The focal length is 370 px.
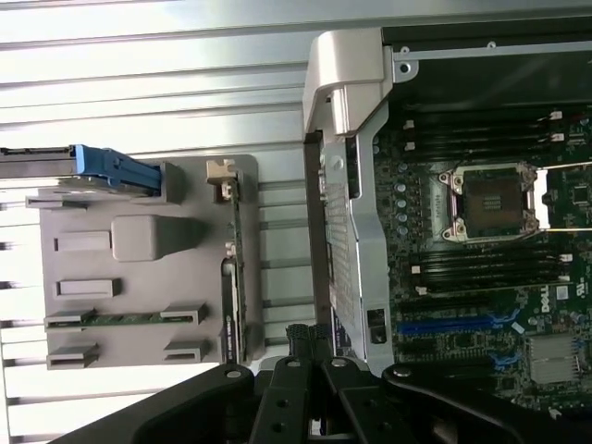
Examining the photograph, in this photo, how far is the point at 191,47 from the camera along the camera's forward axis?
36.9cm

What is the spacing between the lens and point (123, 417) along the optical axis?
81 millimetres

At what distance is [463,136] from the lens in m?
0.352

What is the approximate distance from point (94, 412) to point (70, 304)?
0.385 feet

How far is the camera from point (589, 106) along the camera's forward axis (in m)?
0.355

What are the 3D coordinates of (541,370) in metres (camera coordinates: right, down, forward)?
(0.244, 0.142, 0.356)

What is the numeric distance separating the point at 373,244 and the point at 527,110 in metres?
0.266

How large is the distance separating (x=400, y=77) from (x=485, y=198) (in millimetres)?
203

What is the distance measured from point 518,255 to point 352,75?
0.877 feet

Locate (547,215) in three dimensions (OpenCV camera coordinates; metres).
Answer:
(0.240, -0.011, 0.343)

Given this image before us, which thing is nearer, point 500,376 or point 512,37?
point 512,37

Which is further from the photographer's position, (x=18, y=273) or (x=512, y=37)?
(x=18, y=273)

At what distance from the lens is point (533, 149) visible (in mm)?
353

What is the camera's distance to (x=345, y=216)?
0.231 m

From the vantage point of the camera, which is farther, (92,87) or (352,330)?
(92,87)

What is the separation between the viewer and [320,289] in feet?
1.166

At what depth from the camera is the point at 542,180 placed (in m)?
0.344

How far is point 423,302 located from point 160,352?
26.6cm

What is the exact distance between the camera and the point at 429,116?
13.78 inches

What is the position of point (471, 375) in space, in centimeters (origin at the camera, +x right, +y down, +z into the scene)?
(17.5, 14.8, 35.9)

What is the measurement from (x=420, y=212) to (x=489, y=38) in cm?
17.5
